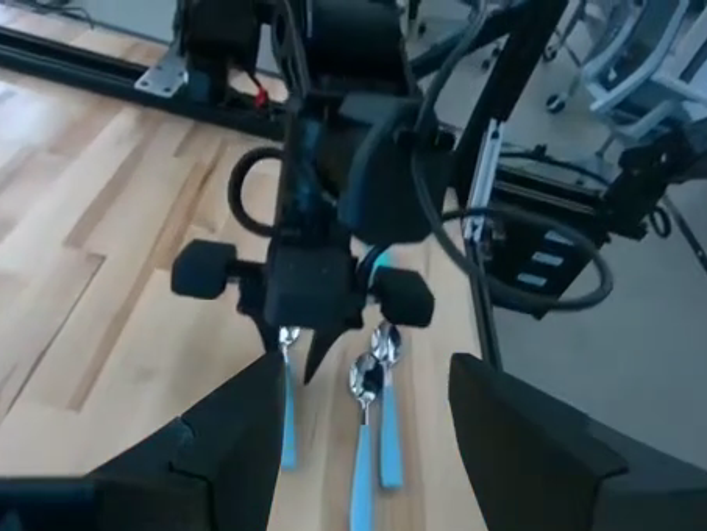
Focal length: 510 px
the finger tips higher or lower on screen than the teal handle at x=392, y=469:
higher
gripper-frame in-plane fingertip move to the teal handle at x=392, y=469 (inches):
1.6 to the right, 7.7 down
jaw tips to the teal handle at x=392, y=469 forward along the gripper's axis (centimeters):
20.3
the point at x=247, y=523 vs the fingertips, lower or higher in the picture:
lower
